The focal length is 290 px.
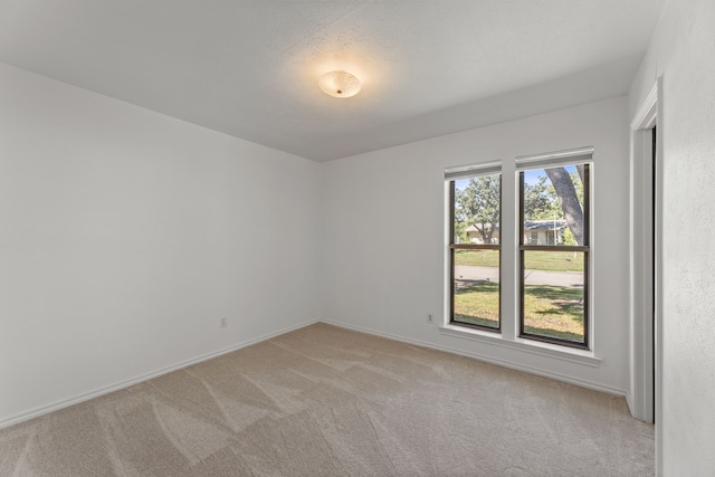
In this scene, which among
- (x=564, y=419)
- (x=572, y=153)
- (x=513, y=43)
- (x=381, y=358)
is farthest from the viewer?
(x=381, y=358)

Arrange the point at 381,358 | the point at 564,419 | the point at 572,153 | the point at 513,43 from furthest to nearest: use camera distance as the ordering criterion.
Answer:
the point at 381,358
the point at 572,153
the point at 564,419
the point at 513,43

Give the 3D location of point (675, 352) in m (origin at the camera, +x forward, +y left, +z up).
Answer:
(1.33, -1.44, -0.52)

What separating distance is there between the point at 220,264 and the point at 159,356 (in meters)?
1.08

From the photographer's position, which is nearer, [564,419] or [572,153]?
[564,419]

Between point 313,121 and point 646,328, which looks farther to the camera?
point 313,121

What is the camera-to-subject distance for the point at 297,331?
4.21 m

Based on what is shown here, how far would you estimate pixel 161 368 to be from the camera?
2.89 m

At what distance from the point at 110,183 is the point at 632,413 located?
182 inches

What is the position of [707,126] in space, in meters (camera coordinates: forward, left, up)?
(1.03, -1.24, 0.39)

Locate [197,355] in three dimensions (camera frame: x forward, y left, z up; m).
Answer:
(3.19, 1.74, -1.28)

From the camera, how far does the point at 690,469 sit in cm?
111

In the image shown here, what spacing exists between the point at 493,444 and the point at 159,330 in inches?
120

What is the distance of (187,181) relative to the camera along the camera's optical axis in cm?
312

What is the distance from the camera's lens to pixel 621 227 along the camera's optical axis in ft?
8.22

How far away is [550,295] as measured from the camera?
9.75 feet

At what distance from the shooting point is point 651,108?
1.82 meters

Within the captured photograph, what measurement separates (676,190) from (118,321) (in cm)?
395

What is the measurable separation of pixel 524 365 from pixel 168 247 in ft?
12.5

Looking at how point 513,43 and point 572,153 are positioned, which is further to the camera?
point 572,153

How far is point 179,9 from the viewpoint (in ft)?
5.18

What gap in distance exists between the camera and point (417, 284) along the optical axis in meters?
3.73

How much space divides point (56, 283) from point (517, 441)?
3.59 meters
